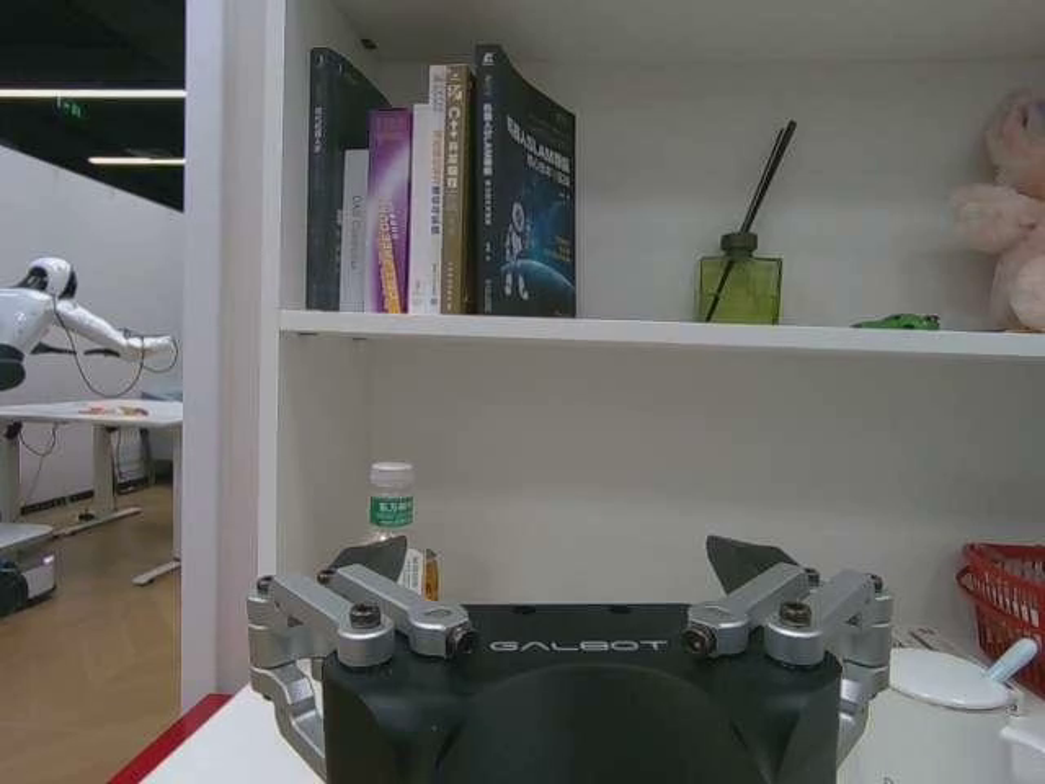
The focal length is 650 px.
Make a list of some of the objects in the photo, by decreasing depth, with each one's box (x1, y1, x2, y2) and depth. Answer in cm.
white table: [0, 400, 183, 585], 303.8 cm
green glass diffuser bottle: [696, 121, 797, 325], 72.9 cm
dark blue book: [474, 46, 576, 317], 66.3 cm
white book: [340, 149, 369, 312], 64.9 cm
red plastic basket: [957, 542, 1045, 697], 64.5 cm
dark blue book: [305, 47, 389, 310], 63.5 cm
purple book: [367, 109, 411, 314], 62.6 cm
green toy: [854, 314, 940, 332], 62.4 cm
white book: [408, 105, 441, 314], 62.2 cm
clear plastic bottle: [364, 462, 439, 601], 60.8 cm
brown book: [441, 64, 474, 314], 60.2 cm
white ceramic mug: [838, 648, 1045, 784], 42.0 cm

